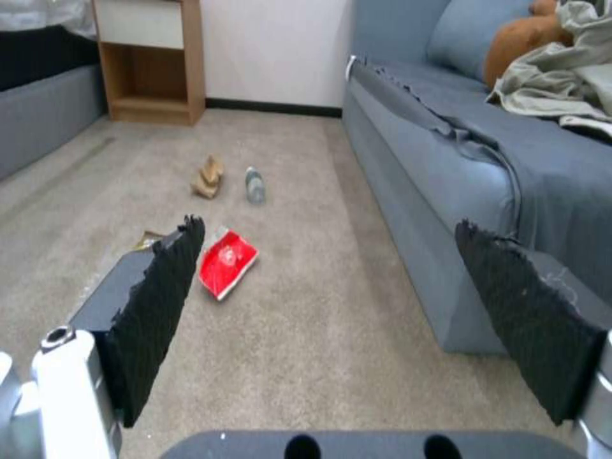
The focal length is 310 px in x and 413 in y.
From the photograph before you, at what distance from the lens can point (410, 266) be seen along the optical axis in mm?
759

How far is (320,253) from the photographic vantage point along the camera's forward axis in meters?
0.819

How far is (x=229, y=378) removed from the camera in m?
0.526

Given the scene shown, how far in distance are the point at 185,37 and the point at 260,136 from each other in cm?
46.8

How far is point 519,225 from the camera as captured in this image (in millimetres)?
435

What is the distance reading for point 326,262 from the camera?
793mm

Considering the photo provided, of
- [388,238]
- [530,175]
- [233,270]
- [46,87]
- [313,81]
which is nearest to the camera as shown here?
[530,175]

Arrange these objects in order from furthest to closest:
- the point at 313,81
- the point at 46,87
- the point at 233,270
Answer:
the point at 313,81 → the point at 46,87 → the point at 233,270

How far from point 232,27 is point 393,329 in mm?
1521

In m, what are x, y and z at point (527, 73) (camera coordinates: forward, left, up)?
(0.771, -0.552, 0.297)

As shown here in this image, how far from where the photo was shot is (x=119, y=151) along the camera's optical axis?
1229 millimetres

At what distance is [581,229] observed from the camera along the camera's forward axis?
1.459 ft

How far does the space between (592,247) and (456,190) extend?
0.636ft

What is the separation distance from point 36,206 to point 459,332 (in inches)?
43.77

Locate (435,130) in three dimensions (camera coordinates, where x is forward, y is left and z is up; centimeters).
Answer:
(62.3, -25.8, 15.3)

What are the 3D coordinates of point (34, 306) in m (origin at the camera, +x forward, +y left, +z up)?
(0.605, 0.536, -0.112)

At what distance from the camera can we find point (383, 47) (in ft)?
5.135

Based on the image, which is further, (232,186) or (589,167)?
(232,186)

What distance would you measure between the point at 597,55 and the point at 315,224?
72.8 centimetres

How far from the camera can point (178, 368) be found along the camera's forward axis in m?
0.532

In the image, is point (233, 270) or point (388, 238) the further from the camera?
point (388, 238)

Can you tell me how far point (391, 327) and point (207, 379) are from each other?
1.202 feet

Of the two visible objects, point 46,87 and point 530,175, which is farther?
point 46,87
